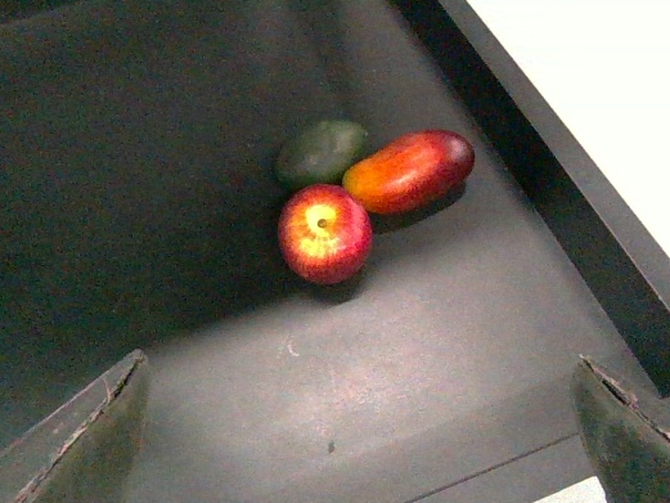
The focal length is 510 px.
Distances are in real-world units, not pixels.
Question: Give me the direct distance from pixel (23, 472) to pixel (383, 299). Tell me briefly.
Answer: The distance is about 38.2 cm.

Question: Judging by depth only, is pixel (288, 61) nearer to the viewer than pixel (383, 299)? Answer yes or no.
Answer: No.

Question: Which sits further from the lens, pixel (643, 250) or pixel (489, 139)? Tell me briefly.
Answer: Pixel (489, 139).

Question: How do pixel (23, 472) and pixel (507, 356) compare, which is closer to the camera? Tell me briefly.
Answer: I'd say pixel (23, 472).

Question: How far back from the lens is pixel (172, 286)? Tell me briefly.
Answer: That's 45.3 cm.

